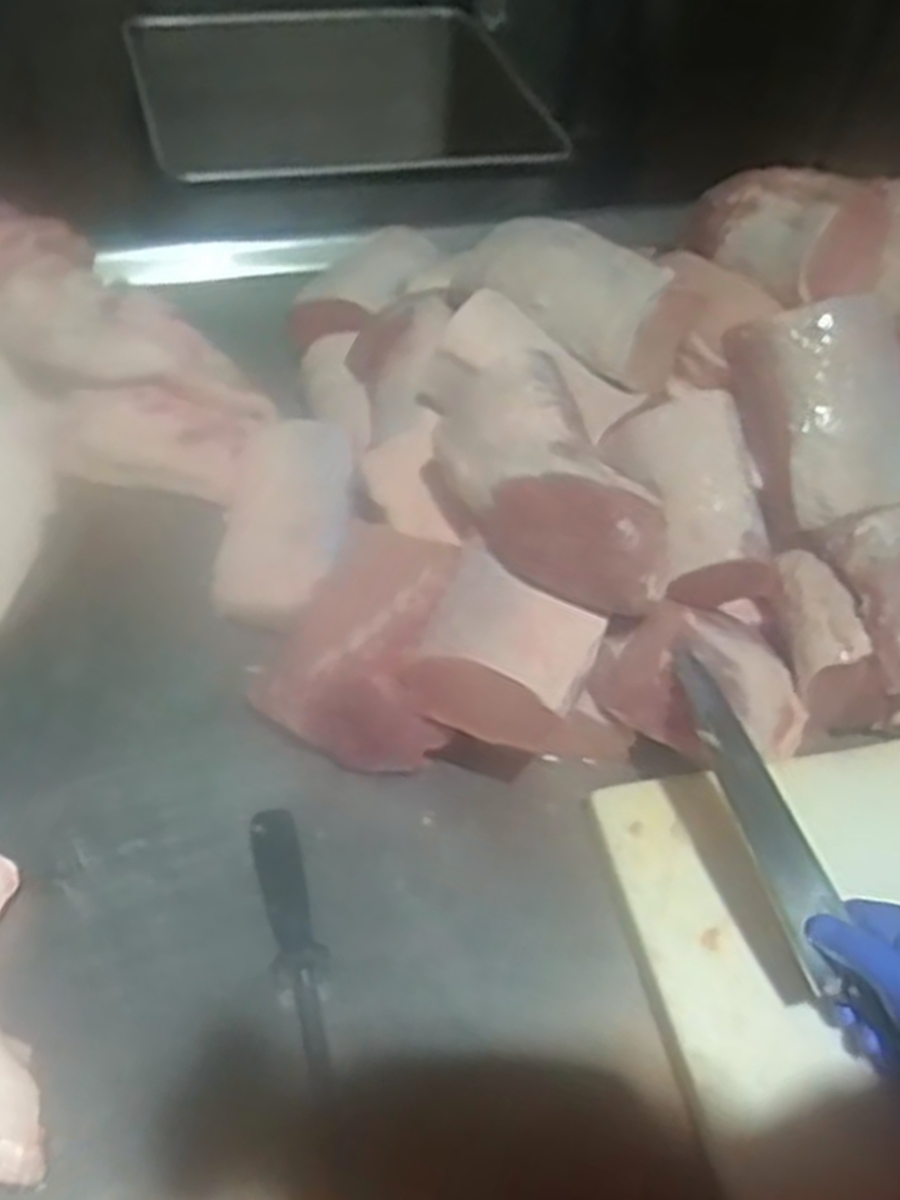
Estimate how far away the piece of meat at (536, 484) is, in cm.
74.4
